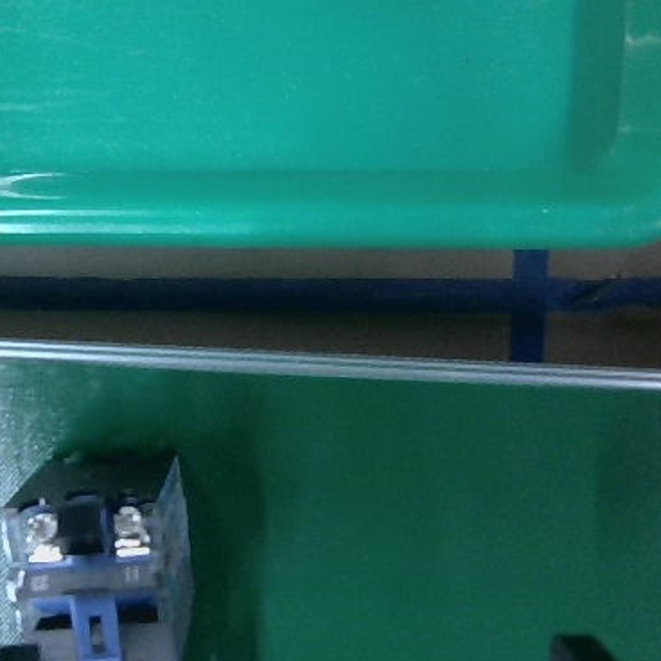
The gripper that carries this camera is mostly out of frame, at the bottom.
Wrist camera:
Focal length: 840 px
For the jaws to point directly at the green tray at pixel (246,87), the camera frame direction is up.
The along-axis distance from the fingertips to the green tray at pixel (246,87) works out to 9 cm.
